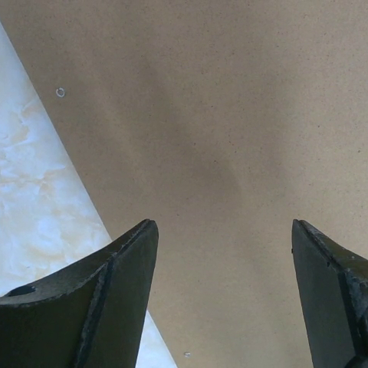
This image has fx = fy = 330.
Q1. Looking down from my wrist, is the brown backing board near (323, 115) off to my left? Answer yes or no.
A1. no

Q2. What distance is the brown backing board near (323, 115) from the camera at (cm)? Digits only.
A2. 17.9

